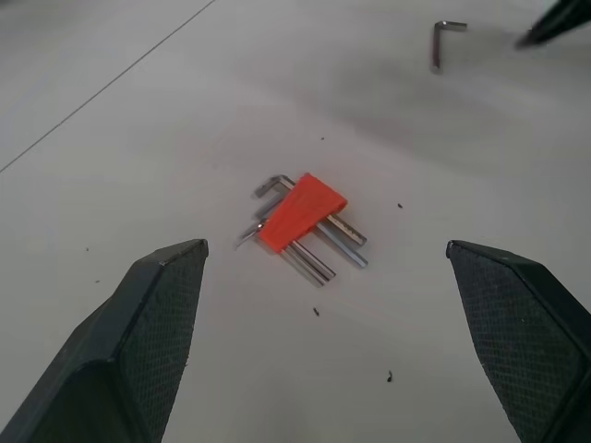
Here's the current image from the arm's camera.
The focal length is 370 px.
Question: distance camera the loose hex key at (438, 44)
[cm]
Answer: Depth: 28.1 centimetres.

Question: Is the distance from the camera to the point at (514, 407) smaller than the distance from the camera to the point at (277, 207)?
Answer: yes

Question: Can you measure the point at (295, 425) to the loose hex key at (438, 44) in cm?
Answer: They're about 28.5 centimetres apart.

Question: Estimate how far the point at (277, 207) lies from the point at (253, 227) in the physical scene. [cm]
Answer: Just about 1.9 centimetres.

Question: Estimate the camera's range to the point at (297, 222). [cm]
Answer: The point at (297, 222) sits about 19.6 centimetres away.

